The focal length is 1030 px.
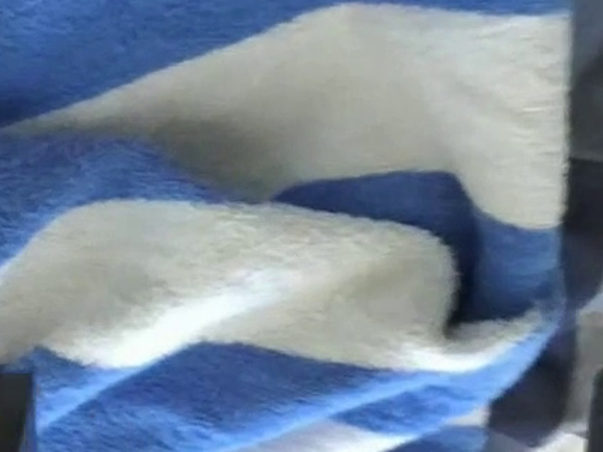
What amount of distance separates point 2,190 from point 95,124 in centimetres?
4.7

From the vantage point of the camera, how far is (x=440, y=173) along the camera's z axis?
0.389 meters

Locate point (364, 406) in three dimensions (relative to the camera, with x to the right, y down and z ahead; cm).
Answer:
(2.3, 7.0, 40.6)

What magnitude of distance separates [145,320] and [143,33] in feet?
0.343

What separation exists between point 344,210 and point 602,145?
106mm

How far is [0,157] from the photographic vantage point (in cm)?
37.1

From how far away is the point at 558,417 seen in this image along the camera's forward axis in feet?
1.542

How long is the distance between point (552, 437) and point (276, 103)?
201 millimetres

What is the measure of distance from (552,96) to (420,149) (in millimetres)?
55

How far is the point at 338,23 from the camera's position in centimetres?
38.4

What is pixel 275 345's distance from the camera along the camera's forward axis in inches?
15.38

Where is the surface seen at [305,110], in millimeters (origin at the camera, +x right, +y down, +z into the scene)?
(0, -43, 395)

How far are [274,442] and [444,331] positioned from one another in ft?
0.291

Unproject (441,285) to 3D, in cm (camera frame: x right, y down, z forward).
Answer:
(4.8, 2.1, 37.7)

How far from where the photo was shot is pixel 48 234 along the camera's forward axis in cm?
39.2

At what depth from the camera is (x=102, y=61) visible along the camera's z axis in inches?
14.91

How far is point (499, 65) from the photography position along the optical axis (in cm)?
34.8

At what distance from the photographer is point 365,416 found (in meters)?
0.406
